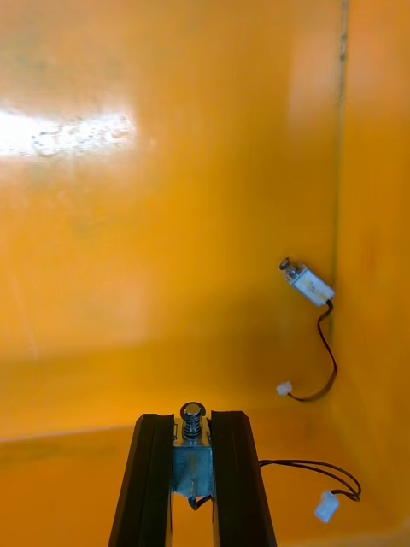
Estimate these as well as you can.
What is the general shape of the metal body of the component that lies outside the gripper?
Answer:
Its metal body is a small rectangular block.
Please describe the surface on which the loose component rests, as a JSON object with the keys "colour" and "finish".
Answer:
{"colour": "orange-yellow", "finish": "glossy"}
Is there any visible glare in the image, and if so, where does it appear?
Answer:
Yes, a bright patch of glare appears on the glossy surface towards the upper left.
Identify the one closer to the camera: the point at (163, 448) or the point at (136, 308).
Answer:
point at (163, 448)
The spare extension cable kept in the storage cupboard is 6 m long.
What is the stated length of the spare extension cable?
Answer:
6 m
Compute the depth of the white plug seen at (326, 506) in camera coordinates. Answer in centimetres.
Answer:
14.2
